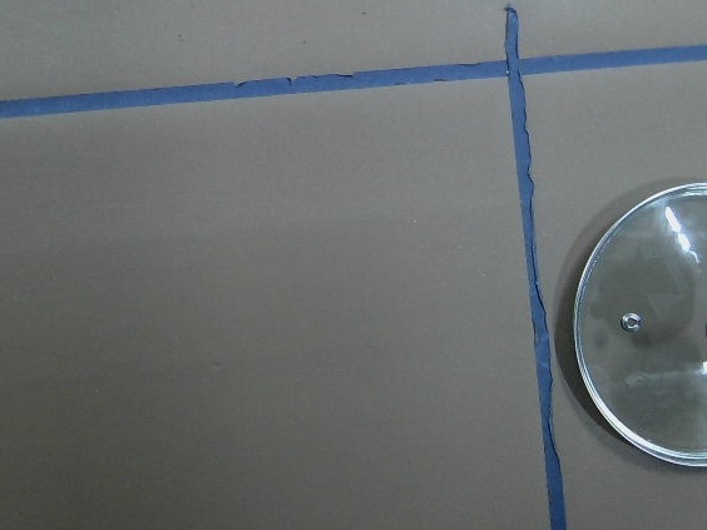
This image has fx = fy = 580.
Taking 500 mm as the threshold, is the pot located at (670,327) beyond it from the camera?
no
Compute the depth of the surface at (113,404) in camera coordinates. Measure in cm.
33.1 cm
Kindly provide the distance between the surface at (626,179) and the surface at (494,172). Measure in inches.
3.2 in
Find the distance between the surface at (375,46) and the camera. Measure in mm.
348 mm
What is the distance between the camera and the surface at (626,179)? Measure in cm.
36.2 cm
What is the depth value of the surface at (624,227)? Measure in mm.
355 mm
